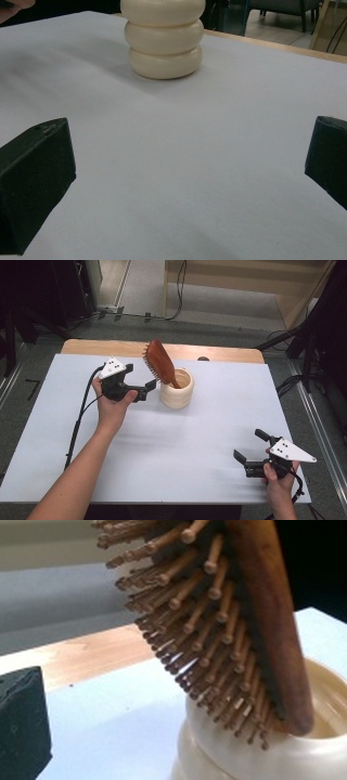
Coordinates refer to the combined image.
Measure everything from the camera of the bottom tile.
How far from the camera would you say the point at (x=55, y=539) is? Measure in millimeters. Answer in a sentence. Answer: The range from the camera to the point at (x=55, y=539) is 1441 mm.
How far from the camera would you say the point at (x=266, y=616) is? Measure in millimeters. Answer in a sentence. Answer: The range from the camera to the point at (x=266, y=616) is 104 mm.
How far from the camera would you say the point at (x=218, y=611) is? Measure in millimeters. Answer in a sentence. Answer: The range from the camera to the point at (x=218, y=611) is 94 mm.
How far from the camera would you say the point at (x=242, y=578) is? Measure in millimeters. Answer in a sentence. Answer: The range from the camera to the point at (x=242, y=578) is 100 mm.
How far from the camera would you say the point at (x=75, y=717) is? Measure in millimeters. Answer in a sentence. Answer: The range from the camera to the point at (x=75, y=717) is 295 mm.
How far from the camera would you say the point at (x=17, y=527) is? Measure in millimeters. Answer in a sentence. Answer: The range from the camera to the point at (x=17, y=527) is 1346 mm.
